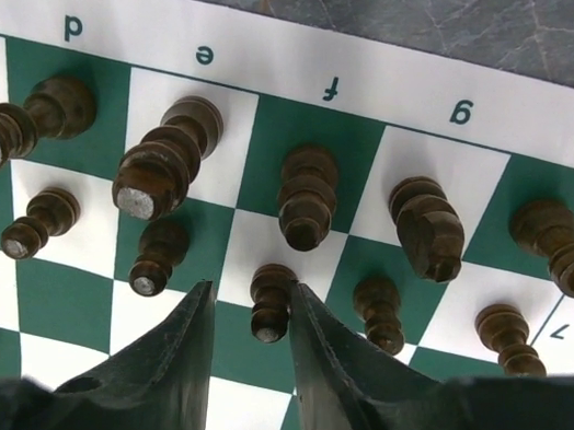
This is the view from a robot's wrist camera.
Input: Would nudging the camera leftward bring the board seen at (516, 138) closer to the middle of the view?
Output: no
Input: Which direction, right or left, would a camera pan that heads toward the board seen at (516, 138)?
Output: right
